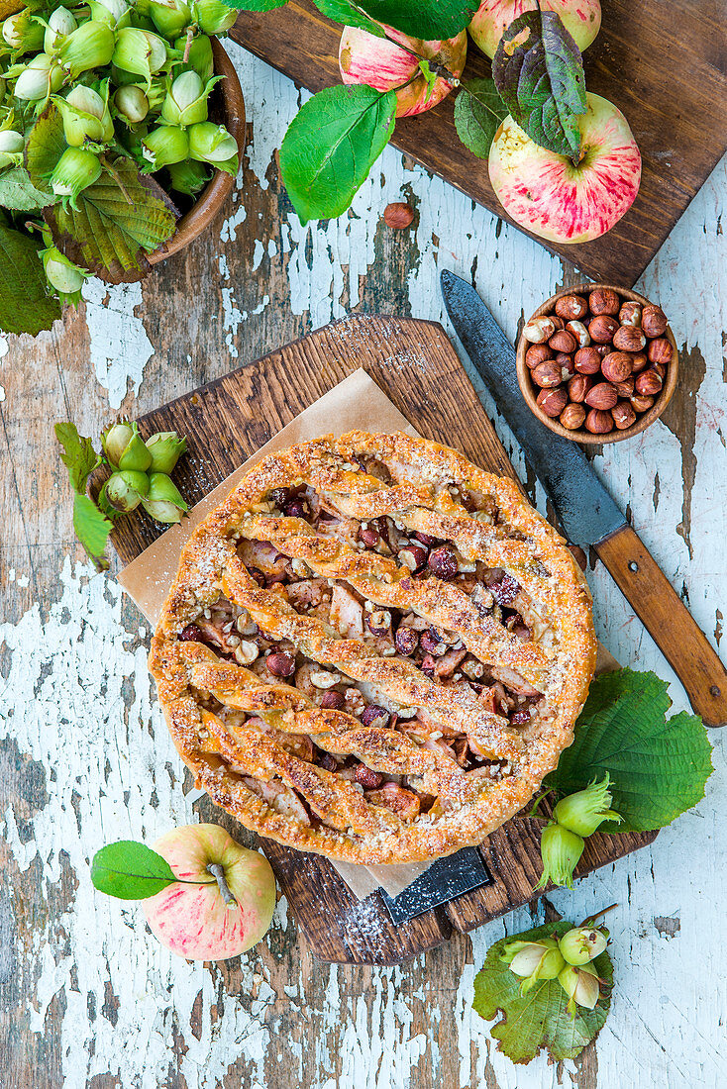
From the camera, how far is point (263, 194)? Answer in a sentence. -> Its depth is about 655 millimeters.
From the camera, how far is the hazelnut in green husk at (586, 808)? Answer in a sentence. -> Its depth is about 577 millimeters.
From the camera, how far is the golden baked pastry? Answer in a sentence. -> Its depth is about 579 millimeters.
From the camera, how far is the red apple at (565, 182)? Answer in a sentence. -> Its depth is about 567 millimeters.
